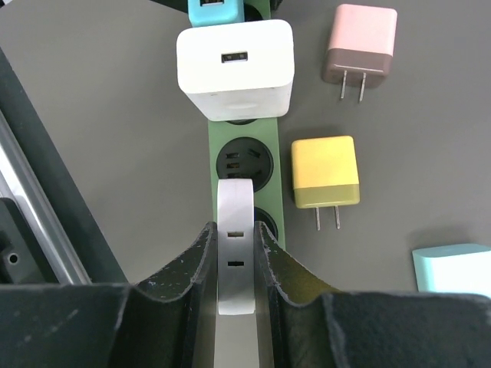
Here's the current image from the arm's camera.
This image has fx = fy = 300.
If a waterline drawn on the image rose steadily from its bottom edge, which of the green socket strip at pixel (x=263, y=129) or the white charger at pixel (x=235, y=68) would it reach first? the green socket strip
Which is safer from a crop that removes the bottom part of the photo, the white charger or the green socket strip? the white charger
